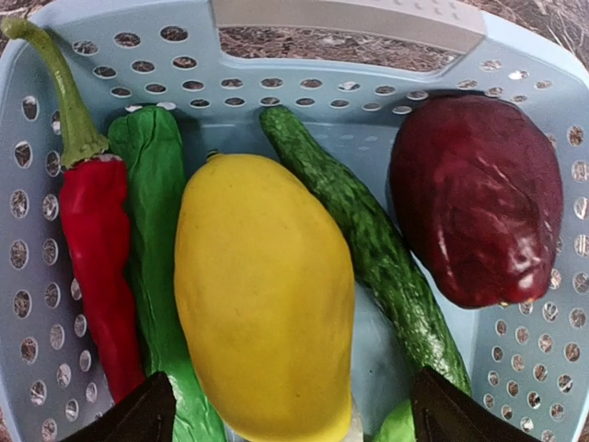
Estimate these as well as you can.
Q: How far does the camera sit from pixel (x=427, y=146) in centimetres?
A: 9.7cm.
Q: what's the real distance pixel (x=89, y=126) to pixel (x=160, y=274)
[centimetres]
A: 5.8cm.
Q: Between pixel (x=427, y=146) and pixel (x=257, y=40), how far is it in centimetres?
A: 6.4cm.
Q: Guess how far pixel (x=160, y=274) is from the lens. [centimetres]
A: 10.9cm.
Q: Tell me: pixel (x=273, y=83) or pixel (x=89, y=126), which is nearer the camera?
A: Pixel (x=89, y=126).
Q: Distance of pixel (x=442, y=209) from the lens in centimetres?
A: 9.2cm.
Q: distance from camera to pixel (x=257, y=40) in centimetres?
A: 8.3cm.
